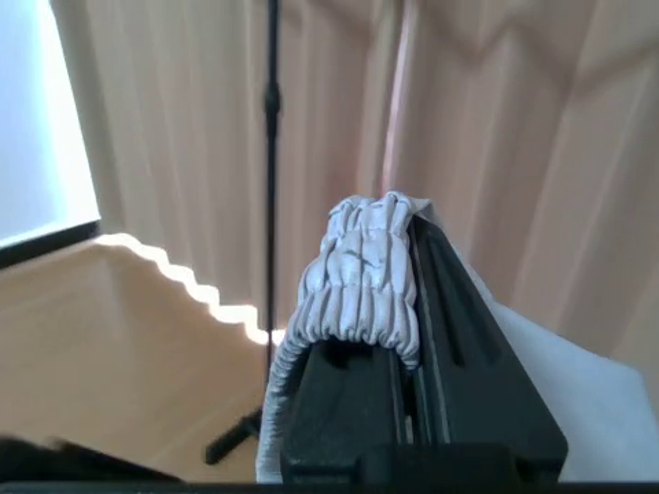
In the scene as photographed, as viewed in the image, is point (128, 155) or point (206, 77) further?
point (128, 155)

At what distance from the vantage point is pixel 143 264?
171.9cm

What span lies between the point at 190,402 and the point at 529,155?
3.431 feet

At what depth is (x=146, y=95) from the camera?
1267 mm

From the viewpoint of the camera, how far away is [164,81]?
1.184 metres

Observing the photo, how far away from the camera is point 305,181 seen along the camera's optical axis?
3.340 ft

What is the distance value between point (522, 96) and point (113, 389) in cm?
124.9

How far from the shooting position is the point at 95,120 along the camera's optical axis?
149.0 centimetres

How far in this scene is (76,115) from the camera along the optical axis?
155.4 cm

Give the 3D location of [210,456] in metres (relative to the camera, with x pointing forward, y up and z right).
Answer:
(1.092, -0.504, -0.282)

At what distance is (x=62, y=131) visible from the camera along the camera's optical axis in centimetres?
175.9

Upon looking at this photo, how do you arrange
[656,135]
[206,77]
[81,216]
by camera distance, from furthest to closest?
[81,216] > [206,77] > [656,135]

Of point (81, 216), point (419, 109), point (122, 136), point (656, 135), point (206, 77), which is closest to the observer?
point (656, 135)

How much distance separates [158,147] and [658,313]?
4.123ft

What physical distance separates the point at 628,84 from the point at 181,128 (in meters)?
1.031

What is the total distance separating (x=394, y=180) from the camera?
0.850 m

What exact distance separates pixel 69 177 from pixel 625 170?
1.917 meters

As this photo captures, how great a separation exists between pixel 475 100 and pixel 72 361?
132.2 centimetres

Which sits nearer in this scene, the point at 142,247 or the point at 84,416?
the point at 84,416

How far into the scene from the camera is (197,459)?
1091mm

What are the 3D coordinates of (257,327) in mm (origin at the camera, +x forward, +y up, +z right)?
(1417, -252, -219)

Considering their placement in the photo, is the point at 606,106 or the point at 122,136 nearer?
the point at 606,106

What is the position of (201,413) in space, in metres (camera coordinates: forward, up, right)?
(1.201, -0.440, -0.334)
